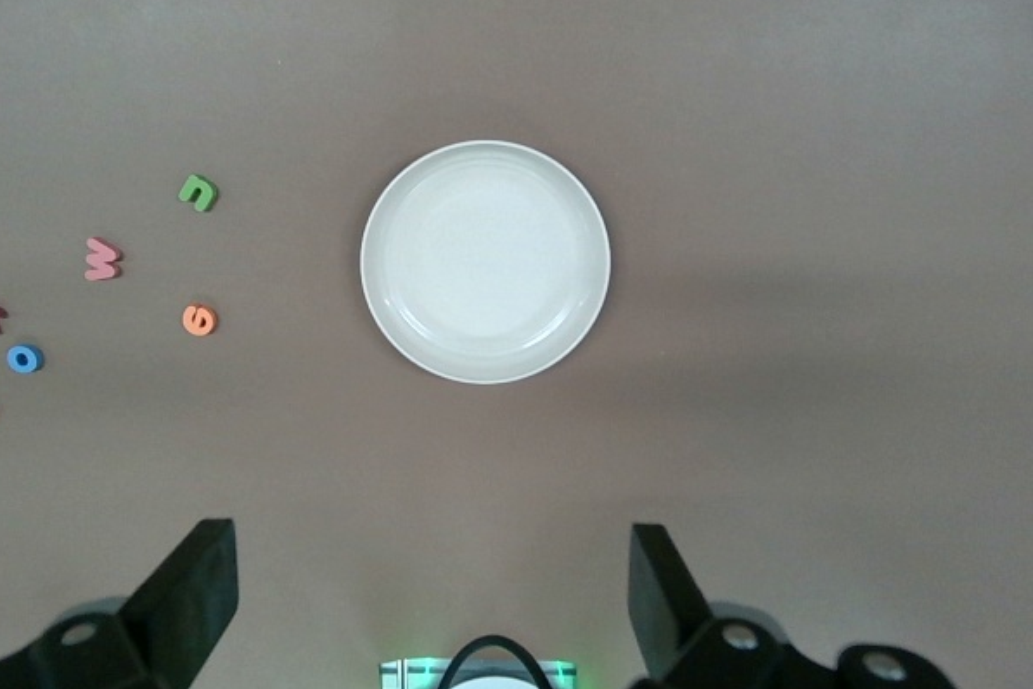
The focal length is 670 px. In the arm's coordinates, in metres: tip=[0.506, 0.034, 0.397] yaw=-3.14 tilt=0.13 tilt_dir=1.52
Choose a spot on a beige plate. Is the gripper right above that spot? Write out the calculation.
Beige plate: pixel (487, 264)
Spot straight below the gripper: (468, 252)
Error right in the image ≈ 0.016 m
Error up in the image ≈ -0.010 m
Image right, in the arm's axes = (cos(yaw), sin(yaw)) = (cos(-3.14), sin(-3.14)) = (-1.000, -0.002)
Image up, in the arm's axes = (-sin(yaw), cos(yaw)) = (0.002, -1.000)
Move = error right × image right + error up × image up = 0.016 × (-1.000, -0.002) + (-0.010) × (0.002, -1.000) = (-0.016, 0.010) m
Target = tip + move = (0.506, 0.034) + (-0.016, 0.010) = (0.490, 0.044) m
Distance to move = √((-0.016)² + 0.010²) = 0.019 m
Lined up (within 0.02 m)? 0.019 < 0.02, so yes
